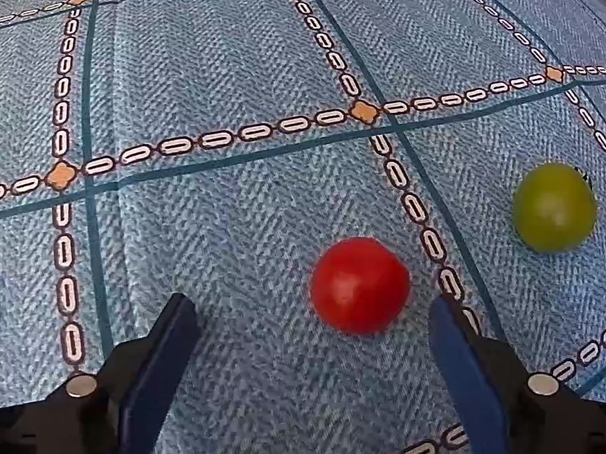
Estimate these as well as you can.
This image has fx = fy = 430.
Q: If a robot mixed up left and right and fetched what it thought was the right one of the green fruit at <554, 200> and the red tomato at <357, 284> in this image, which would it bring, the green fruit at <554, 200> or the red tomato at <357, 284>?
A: The red tomato.
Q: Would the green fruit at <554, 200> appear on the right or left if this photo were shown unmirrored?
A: Right.
